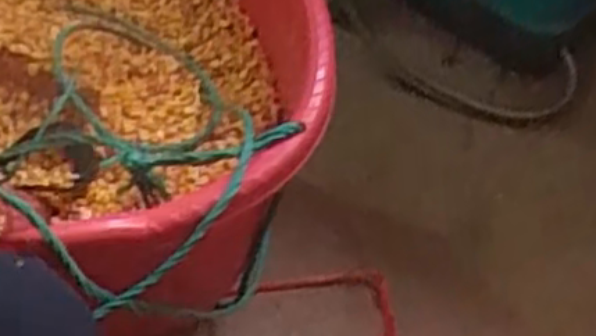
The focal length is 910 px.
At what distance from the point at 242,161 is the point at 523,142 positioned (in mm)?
600

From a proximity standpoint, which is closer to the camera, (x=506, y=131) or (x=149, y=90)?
(x=149, y=90)

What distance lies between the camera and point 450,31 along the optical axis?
115.6 cm

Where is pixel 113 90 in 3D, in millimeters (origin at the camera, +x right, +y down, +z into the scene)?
(-159, -66, 772)

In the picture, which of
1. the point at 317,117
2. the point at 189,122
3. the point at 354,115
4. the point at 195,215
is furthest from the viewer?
the point at 354,115

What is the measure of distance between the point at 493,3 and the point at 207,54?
44.0 centimetres

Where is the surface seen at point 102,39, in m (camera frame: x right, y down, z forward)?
(-0.177, -0.116, 0.810)

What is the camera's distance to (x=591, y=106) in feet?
3.84

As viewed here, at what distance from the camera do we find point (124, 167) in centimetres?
66.9

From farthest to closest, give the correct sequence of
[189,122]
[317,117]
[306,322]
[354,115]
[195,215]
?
[354,115]
[306,322]
[189,122]
[317,117]
[195,215]

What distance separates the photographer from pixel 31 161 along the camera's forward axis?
675 mm

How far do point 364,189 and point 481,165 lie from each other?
14.5 centimetres

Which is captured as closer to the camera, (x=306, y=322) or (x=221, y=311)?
(x=221, y=311)

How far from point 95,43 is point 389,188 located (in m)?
0.47

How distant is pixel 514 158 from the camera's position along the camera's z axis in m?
1.13

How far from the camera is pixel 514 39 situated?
1.15 metres

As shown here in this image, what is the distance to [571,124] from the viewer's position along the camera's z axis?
1146 millimetres

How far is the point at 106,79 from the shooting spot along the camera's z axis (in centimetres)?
77.6

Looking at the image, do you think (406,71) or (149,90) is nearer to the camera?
(149,90)

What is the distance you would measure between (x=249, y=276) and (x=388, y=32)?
47.6cm

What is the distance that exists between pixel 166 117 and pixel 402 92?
0.43m

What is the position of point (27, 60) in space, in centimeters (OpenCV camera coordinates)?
(-22.2, -8.8, 73.0)

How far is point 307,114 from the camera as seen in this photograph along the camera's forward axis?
65.9 cm
